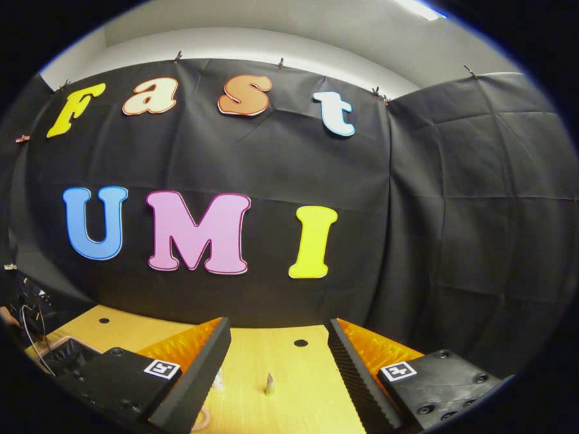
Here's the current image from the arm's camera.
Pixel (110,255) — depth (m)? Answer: I'd estimate 0.528m.
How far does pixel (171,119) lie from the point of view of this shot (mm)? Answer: It's 584mm away.
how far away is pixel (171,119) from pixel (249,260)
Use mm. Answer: ~656mm
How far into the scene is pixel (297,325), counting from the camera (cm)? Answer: Maybe 76.1cm.
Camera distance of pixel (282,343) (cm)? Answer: It's 65.0cm away.
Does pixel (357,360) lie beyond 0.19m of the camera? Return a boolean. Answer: false
